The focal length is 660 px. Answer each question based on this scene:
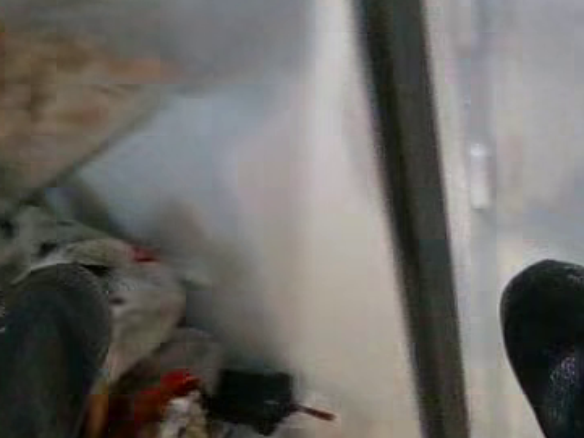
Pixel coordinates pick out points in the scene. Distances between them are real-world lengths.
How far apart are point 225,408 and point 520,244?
0.274m

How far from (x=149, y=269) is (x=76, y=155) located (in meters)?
0.123

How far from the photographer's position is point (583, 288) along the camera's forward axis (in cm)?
9.1

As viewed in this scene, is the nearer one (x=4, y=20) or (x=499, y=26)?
(x=499, y=26)

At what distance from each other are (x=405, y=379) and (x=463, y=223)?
0.141m

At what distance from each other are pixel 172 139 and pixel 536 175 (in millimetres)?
210

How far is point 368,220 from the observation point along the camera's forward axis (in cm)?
37.6

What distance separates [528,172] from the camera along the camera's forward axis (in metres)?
0.310

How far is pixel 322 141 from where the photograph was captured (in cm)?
36.0

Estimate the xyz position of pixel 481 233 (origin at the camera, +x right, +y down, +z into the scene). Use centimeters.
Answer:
(9.7, 0.8, 34.2)

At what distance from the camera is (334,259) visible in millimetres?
405

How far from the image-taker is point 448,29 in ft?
0.962

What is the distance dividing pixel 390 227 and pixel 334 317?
93mm

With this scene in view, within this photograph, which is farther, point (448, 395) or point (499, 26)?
point (448, 395)

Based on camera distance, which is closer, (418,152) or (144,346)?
(418,152)

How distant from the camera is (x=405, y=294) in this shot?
0.393m

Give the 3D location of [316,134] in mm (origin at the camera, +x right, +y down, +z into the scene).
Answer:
(13, -45, 361)

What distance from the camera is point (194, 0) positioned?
346 millimetres

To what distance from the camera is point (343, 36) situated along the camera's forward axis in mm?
321

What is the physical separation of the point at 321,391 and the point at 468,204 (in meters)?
0.213

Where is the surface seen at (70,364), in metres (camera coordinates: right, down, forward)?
(-0.028, 0.018, 0.081)
